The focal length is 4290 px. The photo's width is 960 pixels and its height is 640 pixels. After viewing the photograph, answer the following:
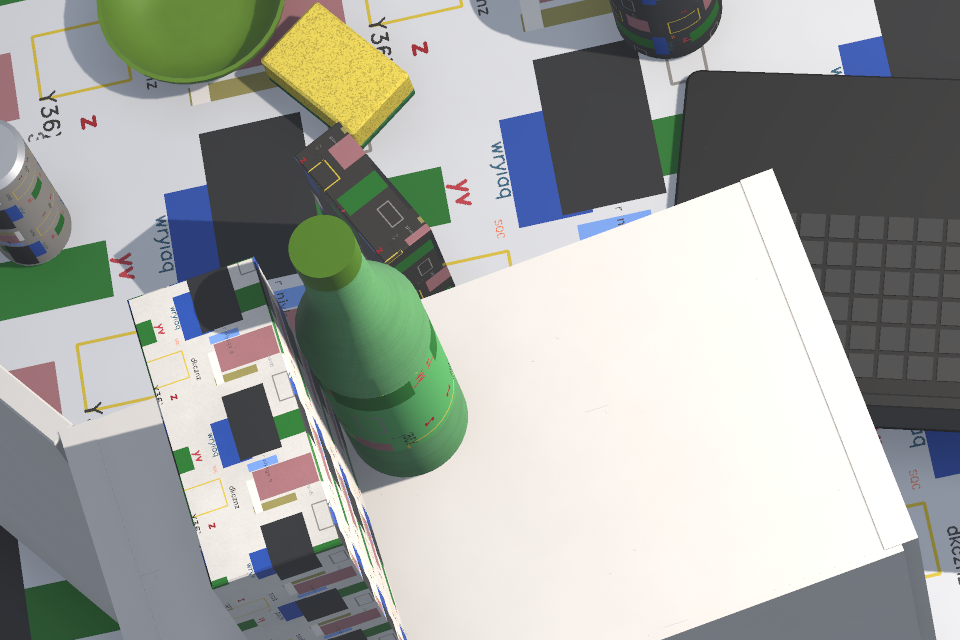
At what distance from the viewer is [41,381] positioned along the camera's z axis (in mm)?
2842

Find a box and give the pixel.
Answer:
(262, 462)

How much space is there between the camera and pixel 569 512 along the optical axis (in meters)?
2.079

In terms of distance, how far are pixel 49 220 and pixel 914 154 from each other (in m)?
0.569

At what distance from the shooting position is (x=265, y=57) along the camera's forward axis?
2.867m

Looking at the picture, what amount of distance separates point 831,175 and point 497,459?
2.474 feet

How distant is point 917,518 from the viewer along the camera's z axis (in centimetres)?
271.8

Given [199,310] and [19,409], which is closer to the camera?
[199,310]

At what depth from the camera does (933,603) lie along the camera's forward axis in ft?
8.849

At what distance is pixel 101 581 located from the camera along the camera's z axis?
8.523 feet

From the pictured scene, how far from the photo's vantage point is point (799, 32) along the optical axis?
9.349 feet

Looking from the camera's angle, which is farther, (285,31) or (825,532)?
(285,31)

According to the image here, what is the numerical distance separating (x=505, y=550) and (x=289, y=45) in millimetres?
855

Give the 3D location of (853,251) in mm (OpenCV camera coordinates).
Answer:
(242, -44, 2776)

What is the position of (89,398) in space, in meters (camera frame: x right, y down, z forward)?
(-0.258, 0.052, 2.833)

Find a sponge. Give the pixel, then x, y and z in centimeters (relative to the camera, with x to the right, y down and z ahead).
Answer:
(338, 75), at (-9.4, -16.3, 285.4)

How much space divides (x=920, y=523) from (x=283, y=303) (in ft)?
1.470

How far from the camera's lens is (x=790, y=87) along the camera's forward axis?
282.3 centimetres

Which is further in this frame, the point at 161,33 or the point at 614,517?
the point at 161,33
